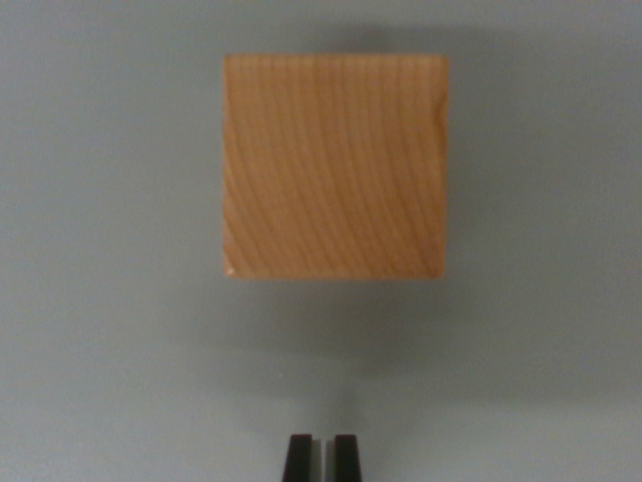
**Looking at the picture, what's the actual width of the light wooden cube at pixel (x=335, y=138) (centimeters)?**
4.4

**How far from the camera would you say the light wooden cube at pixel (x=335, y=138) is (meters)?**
0.119

